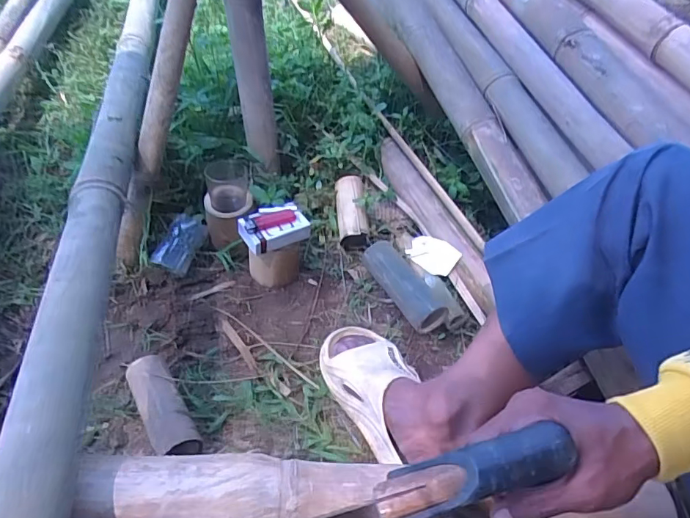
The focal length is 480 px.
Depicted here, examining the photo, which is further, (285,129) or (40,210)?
(285,129)

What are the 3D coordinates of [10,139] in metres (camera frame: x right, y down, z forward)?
(-0.580, -0.207, 0.873)

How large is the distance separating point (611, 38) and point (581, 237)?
1.431ft

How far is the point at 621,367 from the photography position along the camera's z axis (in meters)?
0.64

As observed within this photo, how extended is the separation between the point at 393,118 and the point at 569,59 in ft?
1.18

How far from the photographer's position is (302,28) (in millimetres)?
1072

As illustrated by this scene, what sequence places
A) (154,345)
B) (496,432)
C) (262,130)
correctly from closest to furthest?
(496,432)
(154,345)
(262,130)

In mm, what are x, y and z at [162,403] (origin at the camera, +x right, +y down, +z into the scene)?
(-226, 179, 614)

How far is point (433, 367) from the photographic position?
729 mm

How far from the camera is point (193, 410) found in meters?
0.63

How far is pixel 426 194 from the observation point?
34.90 inches

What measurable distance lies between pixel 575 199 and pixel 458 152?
53.9cm

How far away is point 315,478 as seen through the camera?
467 millimetres

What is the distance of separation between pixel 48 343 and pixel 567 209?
0.53 m

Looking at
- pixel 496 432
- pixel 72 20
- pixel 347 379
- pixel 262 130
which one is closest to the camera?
pixel 496 432

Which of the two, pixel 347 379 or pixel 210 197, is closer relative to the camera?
pixel 347 379

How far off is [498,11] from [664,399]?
737 millimetres

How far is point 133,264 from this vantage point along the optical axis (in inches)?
31.58

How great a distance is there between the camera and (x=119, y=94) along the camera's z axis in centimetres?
79.1

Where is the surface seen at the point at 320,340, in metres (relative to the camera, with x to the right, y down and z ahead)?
(-0.038, 0.127, 0.753)

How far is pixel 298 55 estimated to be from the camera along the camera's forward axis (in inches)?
42.46

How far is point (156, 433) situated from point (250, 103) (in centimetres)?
54.4
